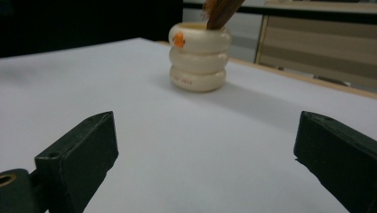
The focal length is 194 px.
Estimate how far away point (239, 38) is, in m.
1.488
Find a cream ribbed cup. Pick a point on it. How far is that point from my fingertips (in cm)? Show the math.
Where the fingertips would meet: pixel (203, 117), depth ≈ 11.2 cm
Cream ribbed cup: pixel (200, 57), depth ≈ 29.4 cm
Ahead = object depth - fingertip depth = 29.4 - 11.2 = 18.2 cm
Right of the fingertips ≈ 1.0 cm
Down from the fingertips ≈ -8.0 cm
Straight-line distance = √(ahead² + right² + down²) = √(18.2² + 1.0² + (-8.0)²) = 19.9 cm
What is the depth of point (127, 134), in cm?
22.6
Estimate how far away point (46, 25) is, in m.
1.171
